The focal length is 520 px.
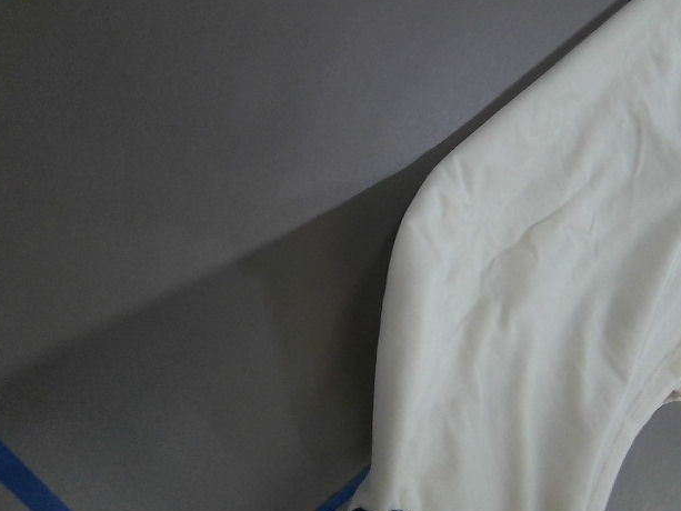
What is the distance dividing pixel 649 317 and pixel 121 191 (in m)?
0.325

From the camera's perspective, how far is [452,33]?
0.902 ft

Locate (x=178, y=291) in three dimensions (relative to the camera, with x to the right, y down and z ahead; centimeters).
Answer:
(-7.1, 1.6, 22.5)

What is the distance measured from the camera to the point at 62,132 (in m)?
0.199

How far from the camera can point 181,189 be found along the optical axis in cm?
22.2

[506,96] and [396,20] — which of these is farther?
[506,96]

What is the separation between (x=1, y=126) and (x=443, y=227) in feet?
0.637

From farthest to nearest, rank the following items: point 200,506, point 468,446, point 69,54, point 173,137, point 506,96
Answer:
point 506,96, point 468,446, point 200,506, point 173,137, point 69,54

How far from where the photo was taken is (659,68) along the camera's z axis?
343 mm

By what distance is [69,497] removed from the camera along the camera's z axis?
218 mm

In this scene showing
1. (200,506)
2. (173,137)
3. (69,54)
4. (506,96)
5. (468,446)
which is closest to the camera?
(69,54)

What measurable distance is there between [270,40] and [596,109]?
0.686 ft

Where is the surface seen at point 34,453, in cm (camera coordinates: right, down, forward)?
(-12.4, 8.1, 20.9)

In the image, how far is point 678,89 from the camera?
35.2 centimetres

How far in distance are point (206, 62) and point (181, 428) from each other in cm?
16.1

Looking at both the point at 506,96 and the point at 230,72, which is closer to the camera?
the point at 230,72

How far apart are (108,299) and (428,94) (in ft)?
0.609

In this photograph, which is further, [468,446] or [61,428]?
[468,446]

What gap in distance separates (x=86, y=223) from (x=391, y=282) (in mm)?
134

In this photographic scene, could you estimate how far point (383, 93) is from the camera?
26.3 cm

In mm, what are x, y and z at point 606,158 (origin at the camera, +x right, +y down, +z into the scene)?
(168, -61, 326)

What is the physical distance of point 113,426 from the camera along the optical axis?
221 mm

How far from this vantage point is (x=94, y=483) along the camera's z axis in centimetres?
22.1
